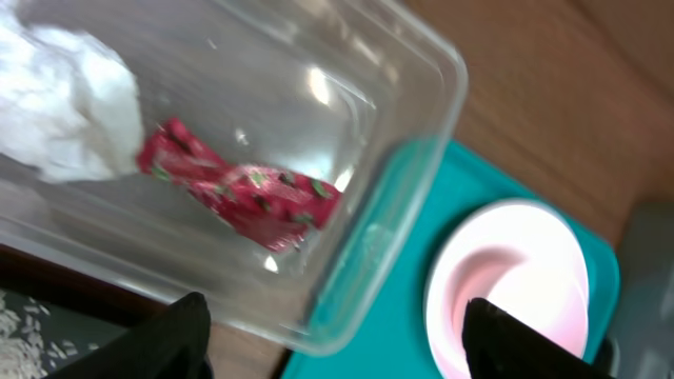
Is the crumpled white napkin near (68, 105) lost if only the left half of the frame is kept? no
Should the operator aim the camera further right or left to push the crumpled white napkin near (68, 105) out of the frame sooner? right
